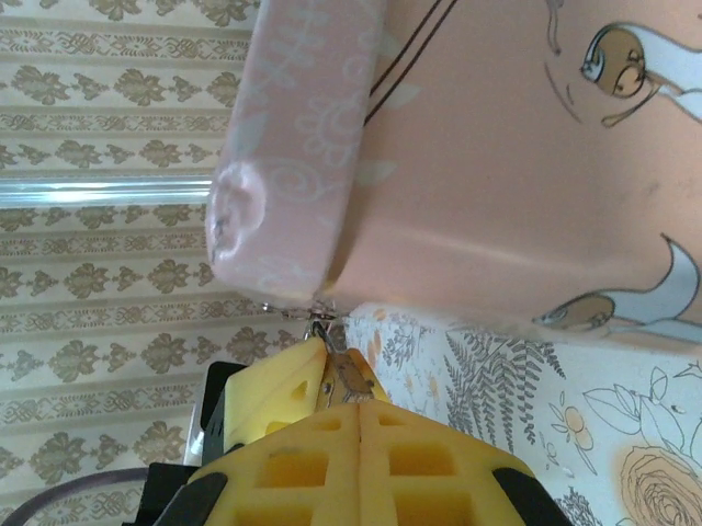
**What distance is there between the key seen at 342,370 and the surface at 353,403? Answer in a sentence.**
My estimate is 4 cm.

**Need depth of the surface at 463,341 from the camera. Tell me briefly.**
Depth: 27 cm.

**How far into the scene is the key seen at 342,370, counting from the camera? Tell me briefly.**
Estimated at 13 cm.

**What's the camera depth reading for the surface at 144,283? Answer in a sentence.**
That's 75 cm.

**What depth would a depth sensor at the camera report for the surface at 504,340? Answer in a sentence.**
The camera is 22 cm from the surface at 504,340.

**Tell me the distance from the viewpoint to the surface at 94,104. Answer in a sentence.**
It's roughly 66 cm from the lens.

**Identify the one closer to the camera: the surface at 14,171 or the surface at 353,403. Answer in a sentence.**
The closer one is the surface at 353,403.

